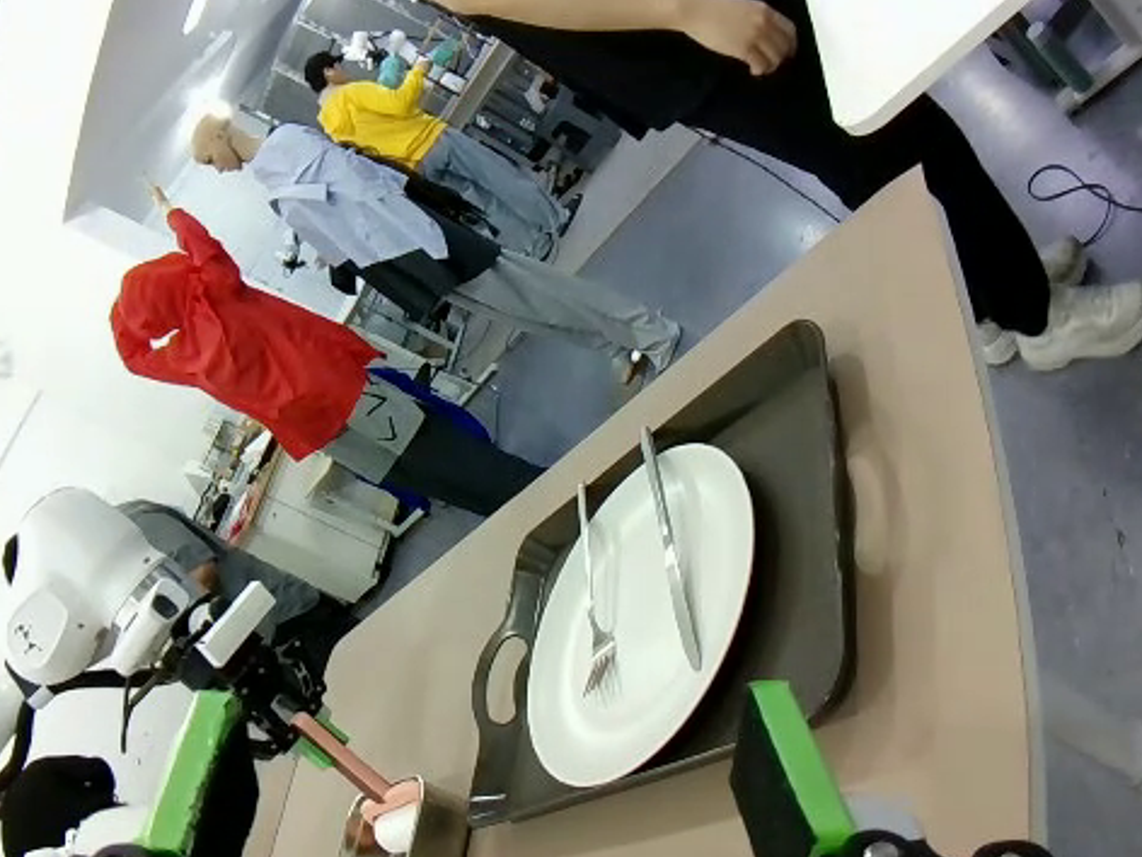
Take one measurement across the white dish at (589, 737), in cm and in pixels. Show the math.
True size ≈ 25.4 cm
Opposite edges: (559, 780), (723, 453)
Size in the image = √((723 - 559)² + (780 - 453)²) = 366 px
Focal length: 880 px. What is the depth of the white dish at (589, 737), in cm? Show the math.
Depth = focal length × true size / size in the image = 880 × 25.4 / 366 = 61.1 cm
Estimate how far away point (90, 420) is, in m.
5.118
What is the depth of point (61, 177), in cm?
381.0
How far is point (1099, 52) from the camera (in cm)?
143.2
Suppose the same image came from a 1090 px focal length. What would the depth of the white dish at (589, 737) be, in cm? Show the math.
Depth = focal length × true size / size in the image = 1090 × 25.4 / 366 = 75.6 cm
